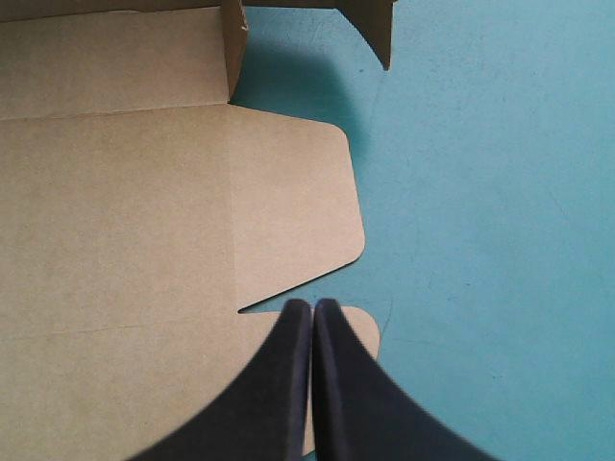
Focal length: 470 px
Tell me how far into the scene the point at (x=184, y=398) sits, measured from the camera. Tell me briefly. Answer: 305 millimeters or so.
depth of the point at (x=569, y=320)
Tell me briefly. Answer: 340 millimeters from the camera.
Tell me the distance between the camera and the point at (x=68, y=40). Answer in a sentence. Answer: I'd estimate 420 millimeters.
what is distance of the point at (x=76, y=103) to the camera
Tell me briefly. Answer: 397 millimeters, roughly.
Work out how far the point at (x=383, y=442) is from the camera's viewpoint. Answer in a sentence. Answer: That's 63 millimeters.
Which is closer to the camera if you compare the point at (x=222, y=389) and the point at (x=362, y=166)? Tell me briefly. Answer: The point at (x=222, y=389), by the look of it.
